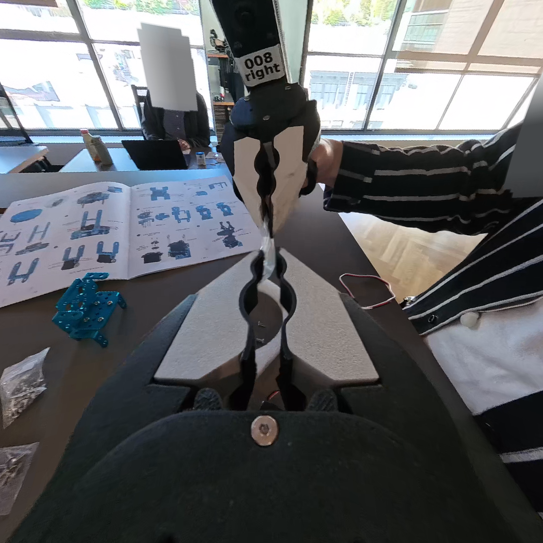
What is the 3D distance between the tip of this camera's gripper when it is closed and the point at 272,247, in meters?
0.007

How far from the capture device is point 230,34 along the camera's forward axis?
6.81 inches

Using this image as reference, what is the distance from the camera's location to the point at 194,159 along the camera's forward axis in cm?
164.3

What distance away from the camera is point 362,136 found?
10.901ft

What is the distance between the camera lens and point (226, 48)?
2.704 meters

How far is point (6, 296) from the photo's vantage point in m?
0.283

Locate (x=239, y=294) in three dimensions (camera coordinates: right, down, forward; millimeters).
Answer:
(-14, 10, 96)

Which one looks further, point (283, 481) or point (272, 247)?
point (272, 247)

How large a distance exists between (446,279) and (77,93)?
3.970 meters

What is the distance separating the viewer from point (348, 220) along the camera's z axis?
7.766 feet

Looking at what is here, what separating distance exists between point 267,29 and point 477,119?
16.886 ft

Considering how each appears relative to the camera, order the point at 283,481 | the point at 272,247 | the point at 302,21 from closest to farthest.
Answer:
the point at 283,481, the point at 272,247, the point at 302,21

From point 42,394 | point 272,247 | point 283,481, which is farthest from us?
point 42,394

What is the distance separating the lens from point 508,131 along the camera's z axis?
0.264 metres

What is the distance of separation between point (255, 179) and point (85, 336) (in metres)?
0.226

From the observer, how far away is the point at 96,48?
239.6cm

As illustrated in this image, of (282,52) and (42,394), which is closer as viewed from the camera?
(282,52)

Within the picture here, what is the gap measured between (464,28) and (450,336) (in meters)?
4.459

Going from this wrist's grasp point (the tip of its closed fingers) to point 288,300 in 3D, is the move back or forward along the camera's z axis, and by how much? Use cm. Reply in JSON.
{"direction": "back", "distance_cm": 5.1}

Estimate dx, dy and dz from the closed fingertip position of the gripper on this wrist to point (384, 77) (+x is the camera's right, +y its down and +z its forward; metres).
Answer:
(1.489, -2.537, 2.841)

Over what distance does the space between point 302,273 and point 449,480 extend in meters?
0.078

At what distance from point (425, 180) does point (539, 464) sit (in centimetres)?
28.5

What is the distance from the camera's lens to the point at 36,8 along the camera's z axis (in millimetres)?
2149

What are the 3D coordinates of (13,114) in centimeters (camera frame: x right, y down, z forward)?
(-204.9, -124.6, 180.7)

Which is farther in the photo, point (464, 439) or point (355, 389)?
point (464, 439)

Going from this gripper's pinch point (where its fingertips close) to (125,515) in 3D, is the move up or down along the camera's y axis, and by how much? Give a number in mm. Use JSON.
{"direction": "down", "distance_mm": 57}

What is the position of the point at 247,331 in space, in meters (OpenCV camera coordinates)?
(-0.008, 0.021, 0.079)
